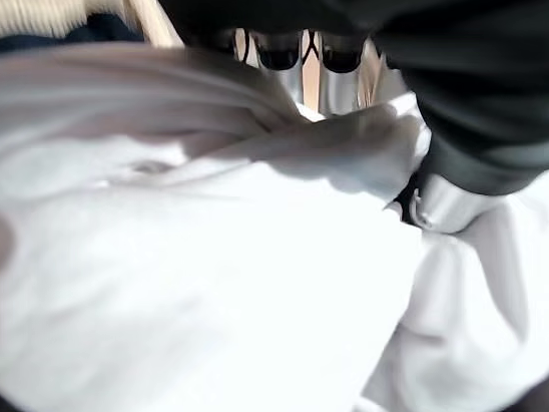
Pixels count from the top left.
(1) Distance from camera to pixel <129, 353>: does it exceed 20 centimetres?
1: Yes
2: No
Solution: 2
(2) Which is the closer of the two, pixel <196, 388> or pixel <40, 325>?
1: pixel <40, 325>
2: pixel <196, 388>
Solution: 2
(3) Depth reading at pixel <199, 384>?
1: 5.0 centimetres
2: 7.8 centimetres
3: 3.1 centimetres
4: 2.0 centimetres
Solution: 2
